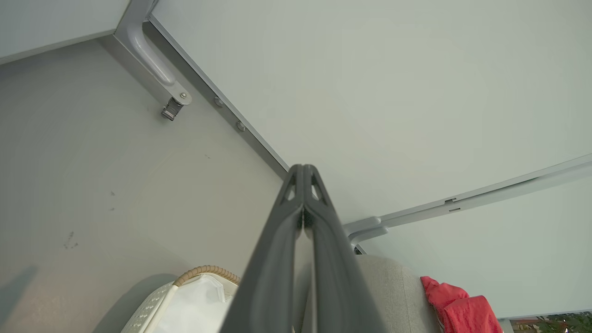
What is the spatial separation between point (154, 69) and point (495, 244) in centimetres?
116.7

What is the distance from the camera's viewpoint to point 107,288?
1.155 feet

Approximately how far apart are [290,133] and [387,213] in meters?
0.451

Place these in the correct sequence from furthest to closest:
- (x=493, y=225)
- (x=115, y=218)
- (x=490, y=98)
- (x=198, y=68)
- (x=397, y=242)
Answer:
(x=397, y=242) > (x=493, y=225) > (x=198, y=68) > (x=490, y=98) > (x=115, y=218)

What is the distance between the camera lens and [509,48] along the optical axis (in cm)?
42.1

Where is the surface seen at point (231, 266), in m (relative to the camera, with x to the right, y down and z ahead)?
(-0.154, 0.256, 0.538)

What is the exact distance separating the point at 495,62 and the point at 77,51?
858 mm

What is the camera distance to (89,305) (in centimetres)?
32.7

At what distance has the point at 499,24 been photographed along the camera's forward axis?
400mm

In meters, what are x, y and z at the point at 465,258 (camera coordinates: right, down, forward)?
(0.652, 0.385, 0.851)

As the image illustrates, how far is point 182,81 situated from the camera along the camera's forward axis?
2.046ft

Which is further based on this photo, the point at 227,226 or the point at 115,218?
the point at 227,226

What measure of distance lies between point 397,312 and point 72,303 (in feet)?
1.927

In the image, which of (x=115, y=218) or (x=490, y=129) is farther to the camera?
(x=490, y=129)

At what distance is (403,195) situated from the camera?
73.2cm

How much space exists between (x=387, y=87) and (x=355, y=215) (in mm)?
483

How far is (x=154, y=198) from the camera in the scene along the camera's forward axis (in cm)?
46.4

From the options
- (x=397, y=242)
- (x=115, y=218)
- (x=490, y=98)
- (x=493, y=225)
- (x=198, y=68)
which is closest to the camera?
(x=115, y=218)

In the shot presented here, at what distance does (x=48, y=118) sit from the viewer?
1.222 ft

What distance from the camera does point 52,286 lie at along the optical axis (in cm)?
30.4

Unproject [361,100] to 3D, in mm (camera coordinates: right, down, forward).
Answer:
(162, -146, 563)

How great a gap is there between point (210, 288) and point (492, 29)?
27.41 inches

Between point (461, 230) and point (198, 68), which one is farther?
point (461, 230)
